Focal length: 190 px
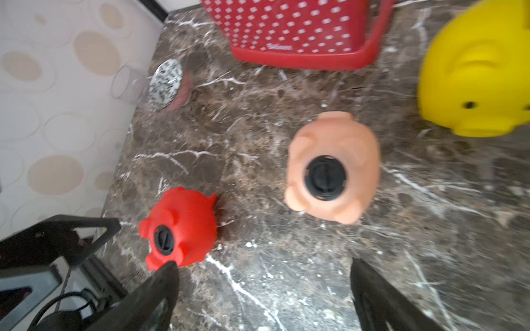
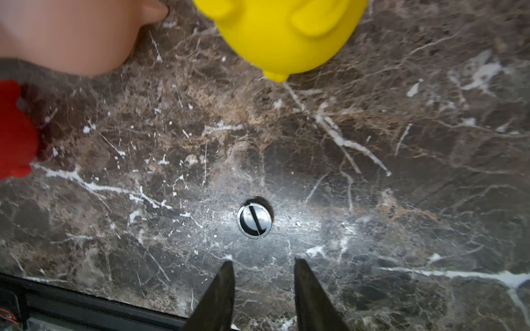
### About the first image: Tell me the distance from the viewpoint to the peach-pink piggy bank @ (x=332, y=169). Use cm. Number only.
19.0

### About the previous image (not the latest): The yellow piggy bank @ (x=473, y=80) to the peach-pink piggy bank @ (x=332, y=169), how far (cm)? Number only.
13.3

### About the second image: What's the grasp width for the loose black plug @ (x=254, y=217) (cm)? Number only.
4.0

